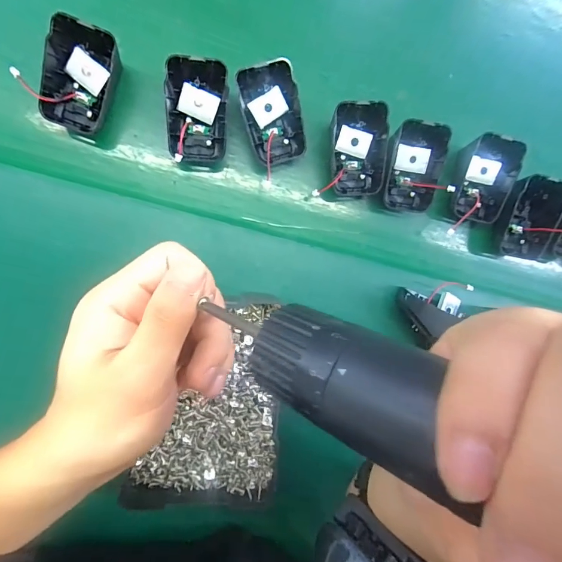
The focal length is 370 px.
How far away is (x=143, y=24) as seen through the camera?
0.950 ft

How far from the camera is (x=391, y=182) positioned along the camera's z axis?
31.5 centimetres

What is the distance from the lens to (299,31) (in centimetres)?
31.1

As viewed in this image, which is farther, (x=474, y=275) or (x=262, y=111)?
(x=474, y=275)

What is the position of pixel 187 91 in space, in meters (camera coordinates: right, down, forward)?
(-0.070, -0.142, 0.275)

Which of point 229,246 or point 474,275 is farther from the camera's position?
point 474,275

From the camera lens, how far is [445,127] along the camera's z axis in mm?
288

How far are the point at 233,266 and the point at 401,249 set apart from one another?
0.495ft

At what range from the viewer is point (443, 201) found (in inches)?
12.84

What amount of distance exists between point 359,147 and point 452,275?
145 millimetres

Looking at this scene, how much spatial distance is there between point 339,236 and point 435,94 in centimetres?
15.6

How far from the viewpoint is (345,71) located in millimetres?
317

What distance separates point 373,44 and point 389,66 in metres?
0.023

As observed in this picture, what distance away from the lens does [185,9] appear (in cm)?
29.3

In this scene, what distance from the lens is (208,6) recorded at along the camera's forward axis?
0.296 metres

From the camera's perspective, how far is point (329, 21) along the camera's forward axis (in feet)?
1.036

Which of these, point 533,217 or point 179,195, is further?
point 533,217

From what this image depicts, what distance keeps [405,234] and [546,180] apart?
11.8 centimetres

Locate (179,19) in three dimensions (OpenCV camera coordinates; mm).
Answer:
(-81, -209, 293)

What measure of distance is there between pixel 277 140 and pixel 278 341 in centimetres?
22.6

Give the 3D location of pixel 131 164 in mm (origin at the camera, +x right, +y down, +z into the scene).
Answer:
(-119, -93, 294)
